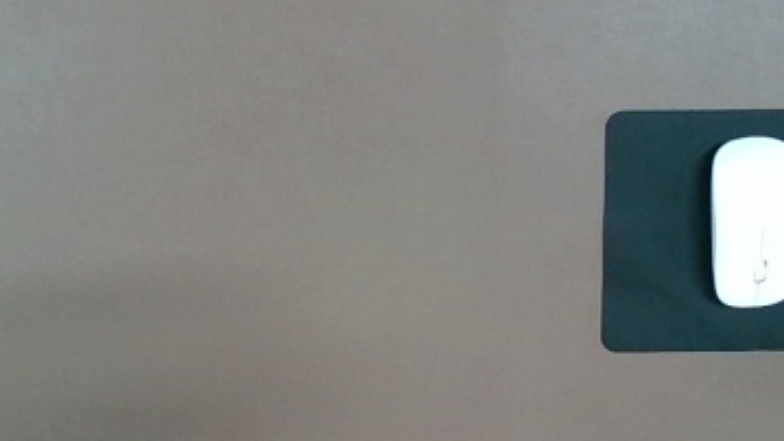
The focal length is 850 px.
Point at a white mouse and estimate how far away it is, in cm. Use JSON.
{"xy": [758, 191], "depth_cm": 54.1}
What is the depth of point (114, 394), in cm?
59.2
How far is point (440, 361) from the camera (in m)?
0.581
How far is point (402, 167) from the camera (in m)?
0.562
